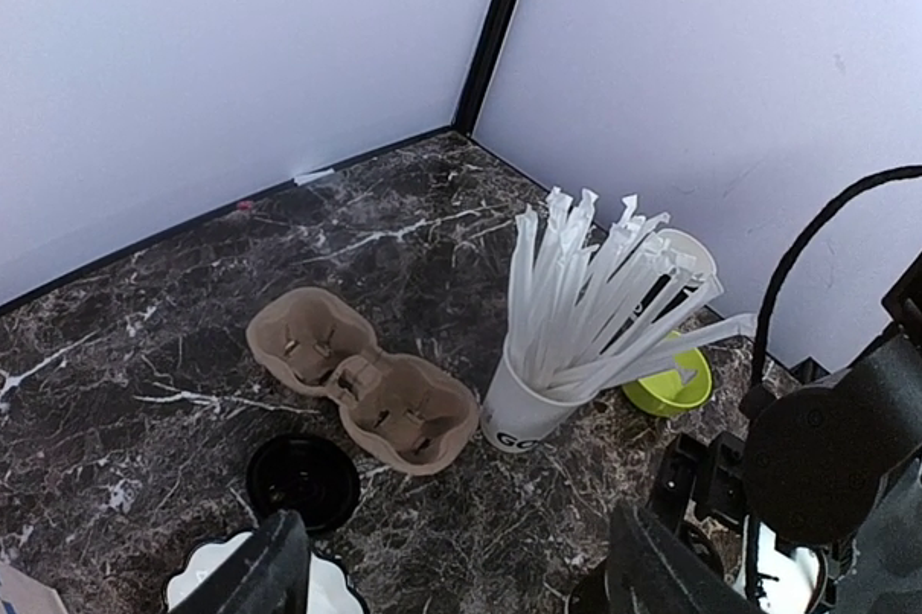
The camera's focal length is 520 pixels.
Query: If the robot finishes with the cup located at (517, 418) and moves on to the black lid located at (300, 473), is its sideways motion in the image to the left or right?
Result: left
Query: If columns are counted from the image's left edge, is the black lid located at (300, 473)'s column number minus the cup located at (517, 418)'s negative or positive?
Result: negative
